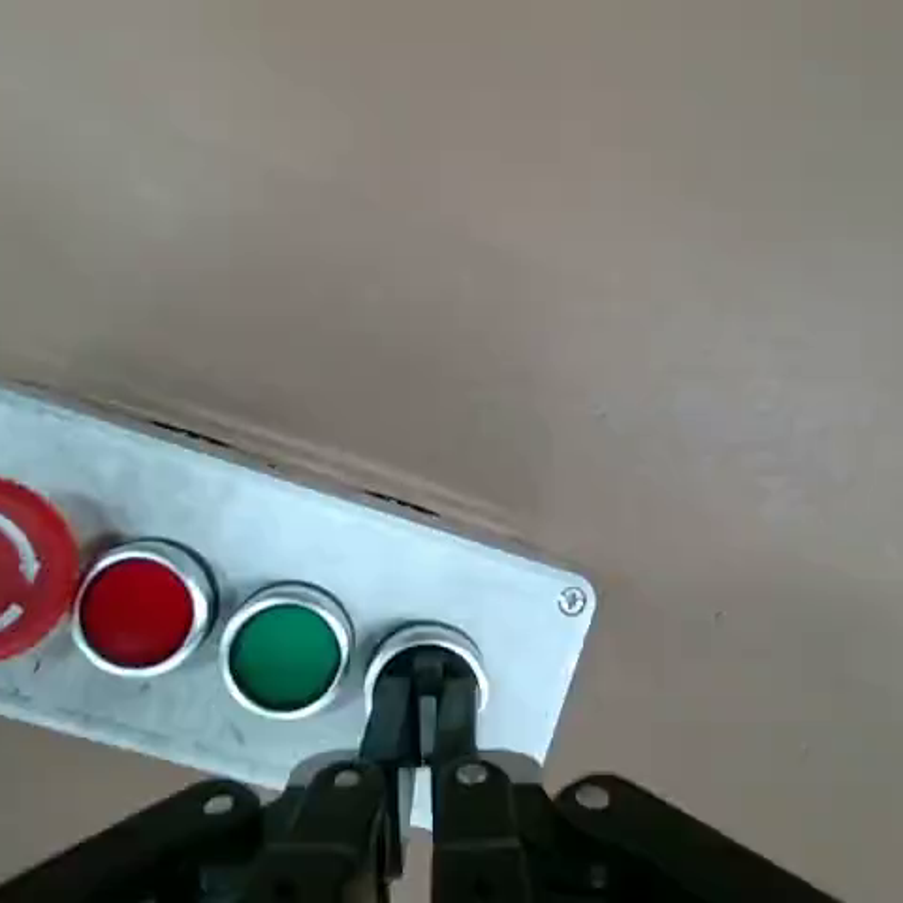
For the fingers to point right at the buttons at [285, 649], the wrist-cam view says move up.
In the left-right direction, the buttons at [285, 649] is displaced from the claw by 32 mm left.
